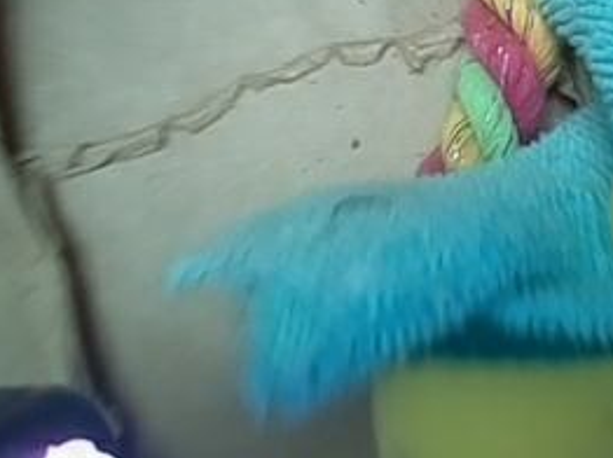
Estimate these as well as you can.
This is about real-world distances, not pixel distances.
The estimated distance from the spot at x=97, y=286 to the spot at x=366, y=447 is 5.9 centimeters.
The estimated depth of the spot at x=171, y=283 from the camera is 15.1 centimeters.
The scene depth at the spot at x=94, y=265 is 15.3 centimeters.
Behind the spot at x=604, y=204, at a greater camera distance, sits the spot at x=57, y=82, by 5.1 centimeters.
